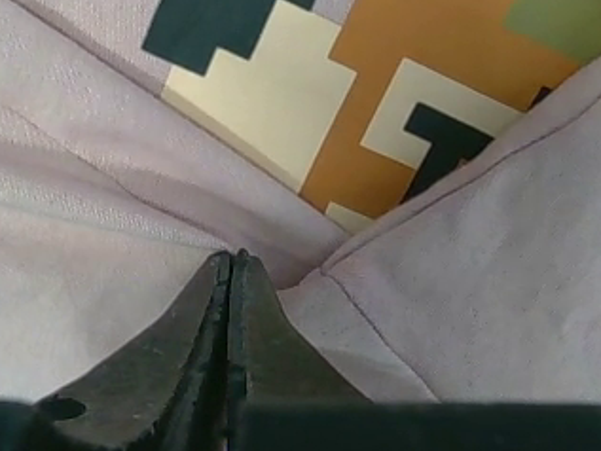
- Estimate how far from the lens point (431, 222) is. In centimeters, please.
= 16.5
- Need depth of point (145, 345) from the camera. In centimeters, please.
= 9.7
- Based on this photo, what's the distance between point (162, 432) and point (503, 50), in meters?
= 0.115
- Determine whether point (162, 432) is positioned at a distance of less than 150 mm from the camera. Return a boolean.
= true
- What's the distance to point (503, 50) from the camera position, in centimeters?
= 15.4
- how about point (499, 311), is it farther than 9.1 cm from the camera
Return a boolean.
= true
